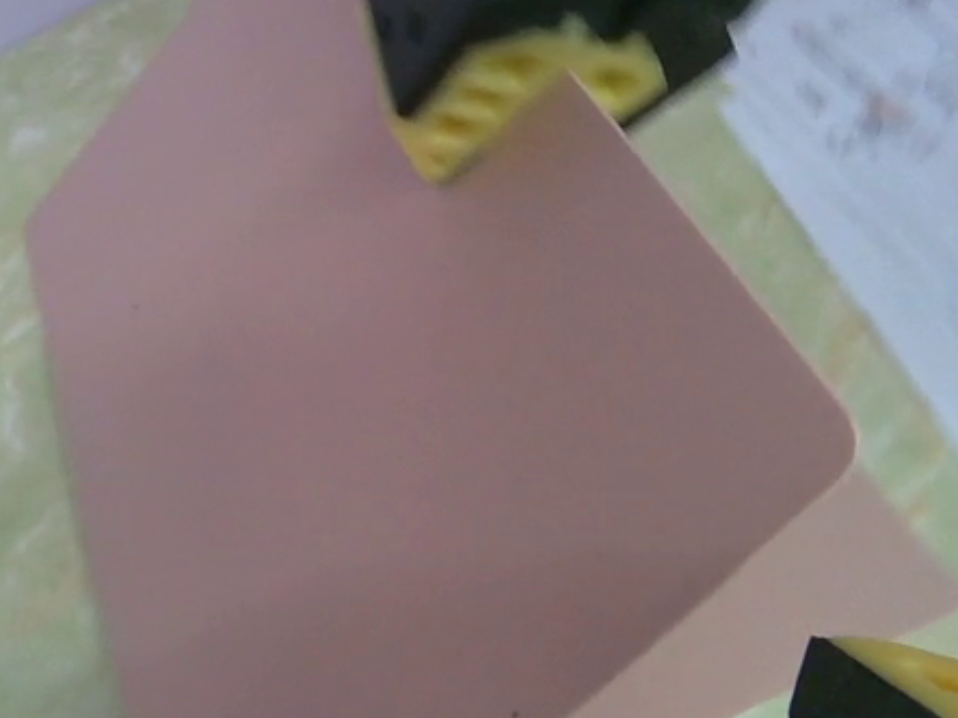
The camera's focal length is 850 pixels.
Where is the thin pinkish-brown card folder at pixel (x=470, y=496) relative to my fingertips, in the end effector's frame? 18 mm right; 36 mm down; 69 mm forward
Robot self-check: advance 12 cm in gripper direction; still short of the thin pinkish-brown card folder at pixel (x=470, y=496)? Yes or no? no
